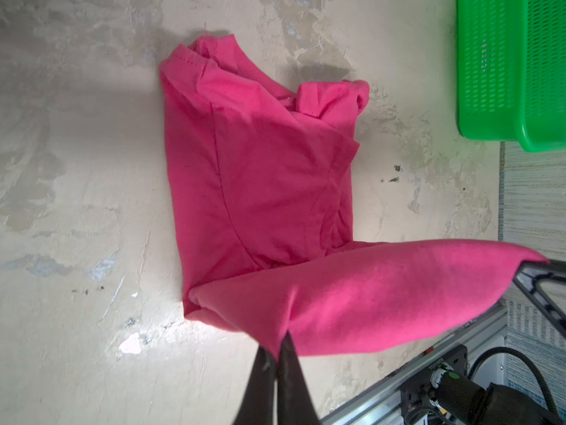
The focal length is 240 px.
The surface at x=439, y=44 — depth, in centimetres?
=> I'd say 40.1 centimeters.
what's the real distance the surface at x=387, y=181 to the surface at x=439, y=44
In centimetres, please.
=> Estimated: 25.0 centimeters.
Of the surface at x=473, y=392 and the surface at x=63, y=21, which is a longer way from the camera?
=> Probably the surface at x=473, y=392.
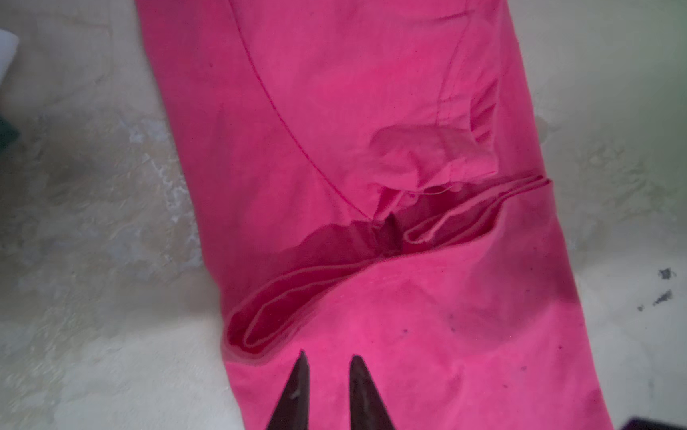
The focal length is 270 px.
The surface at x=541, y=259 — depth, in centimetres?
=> I'd say 18.1 centimeters.
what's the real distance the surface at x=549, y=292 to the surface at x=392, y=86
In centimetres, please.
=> Estimated: 15.9 centimeters.
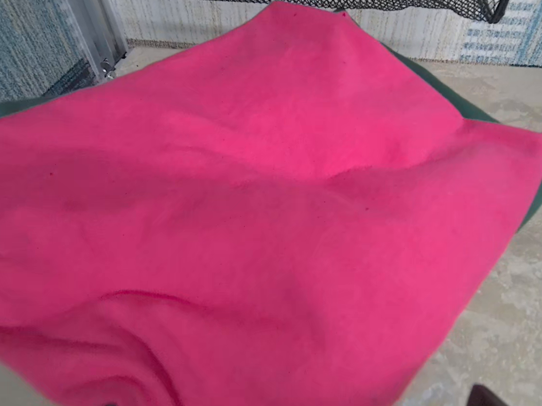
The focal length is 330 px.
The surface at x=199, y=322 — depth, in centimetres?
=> I'd say 11.3 centimeters.
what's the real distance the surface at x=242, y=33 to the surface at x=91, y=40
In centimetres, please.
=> Estimated: 30.1 centimeters.
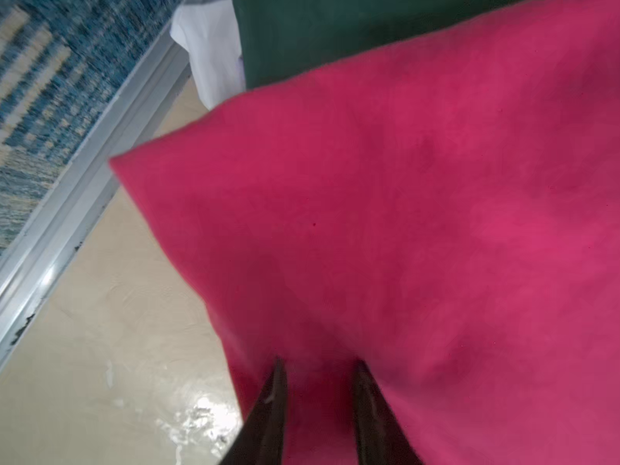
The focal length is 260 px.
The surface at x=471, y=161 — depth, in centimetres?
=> I'd say 7.8 centimeters.
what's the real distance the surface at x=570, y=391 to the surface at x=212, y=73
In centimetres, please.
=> Estimated: 19.4 centimeters.
